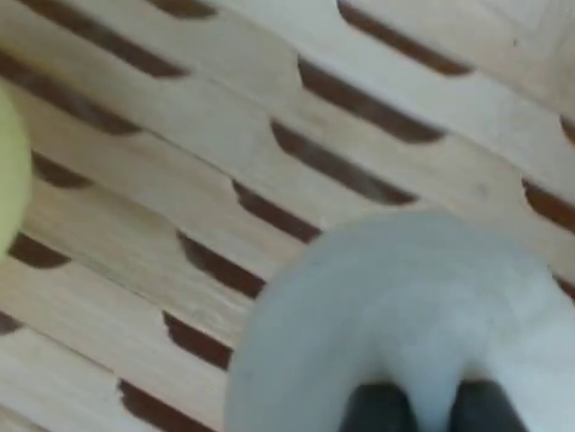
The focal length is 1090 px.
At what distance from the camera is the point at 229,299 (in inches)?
8.31

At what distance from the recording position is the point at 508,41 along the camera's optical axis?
0.217 meters

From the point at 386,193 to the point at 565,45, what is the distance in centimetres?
4.5

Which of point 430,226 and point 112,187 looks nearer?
point 430,226

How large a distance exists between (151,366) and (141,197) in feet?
0.107

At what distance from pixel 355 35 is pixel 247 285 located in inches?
2.18

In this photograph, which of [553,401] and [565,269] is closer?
[553,401]

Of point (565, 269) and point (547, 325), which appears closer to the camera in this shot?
point (547, 325)

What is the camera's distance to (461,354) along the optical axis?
0.371 feet

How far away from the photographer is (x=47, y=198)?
0.707 feet

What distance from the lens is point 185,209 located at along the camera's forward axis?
216 millimetres

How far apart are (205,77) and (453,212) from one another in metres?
0.057

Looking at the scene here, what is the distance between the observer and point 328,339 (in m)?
0.120

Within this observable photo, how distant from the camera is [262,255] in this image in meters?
0.213

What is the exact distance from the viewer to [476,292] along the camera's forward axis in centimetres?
11.7

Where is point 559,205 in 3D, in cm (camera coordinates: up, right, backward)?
(0.2, 5.4, -21.5)

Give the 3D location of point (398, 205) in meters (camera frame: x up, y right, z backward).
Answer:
(0.002, 0.022, -0.215)

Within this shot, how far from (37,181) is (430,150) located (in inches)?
3.03

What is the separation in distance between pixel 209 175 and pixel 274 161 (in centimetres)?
1.3

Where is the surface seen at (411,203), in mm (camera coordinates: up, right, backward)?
(2, 25, -215)

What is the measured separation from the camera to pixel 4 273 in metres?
0.212
